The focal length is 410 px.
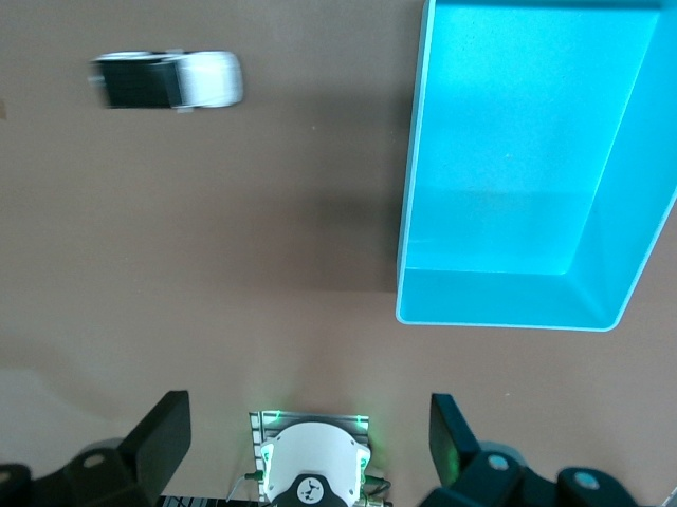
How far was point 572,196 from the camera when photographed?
0.469 metres

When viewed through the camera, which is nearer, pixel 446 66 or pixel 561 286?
pixel 446 66

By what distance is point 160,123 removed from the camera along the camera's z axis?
44.3 cm

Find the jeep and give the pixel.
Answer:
(169, 81)

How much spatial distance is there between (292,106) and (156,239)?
242 millimetres

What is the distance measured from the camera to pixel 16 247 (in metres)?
0.527

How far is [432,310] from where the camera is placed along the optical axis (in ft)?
1.486

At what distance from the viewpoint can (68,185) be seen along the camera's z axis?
482 mm

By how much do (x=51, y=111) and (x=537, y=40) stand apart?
1.676 feet

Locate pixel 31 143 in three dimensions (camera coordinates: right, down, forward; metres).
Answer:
(-0.351, -0.127, 0.459)

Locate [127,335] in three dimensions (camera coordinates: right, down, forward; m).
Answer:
(-0.312, 0.117, 0.593)

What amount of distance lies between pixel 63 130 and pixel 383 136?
35.4cm

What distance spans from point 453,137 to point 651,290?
0.340 m

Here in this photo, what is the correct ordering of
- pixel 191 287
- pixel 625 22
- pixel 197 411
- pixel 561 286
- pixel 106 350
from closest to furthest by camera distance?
pixel 625 22, pixel 561 286, pixel 191 287, pixel 106 350, pixel 197 411

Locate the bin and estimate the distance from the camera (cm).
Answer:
(508,296), 47.9 cm

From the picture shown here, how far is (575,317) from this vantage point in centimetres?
45.1

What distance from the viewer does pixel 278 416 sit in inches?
26.33

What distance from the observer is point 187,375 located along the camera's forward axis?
2.065ft

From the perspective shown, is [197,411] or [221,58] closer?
[221,58]
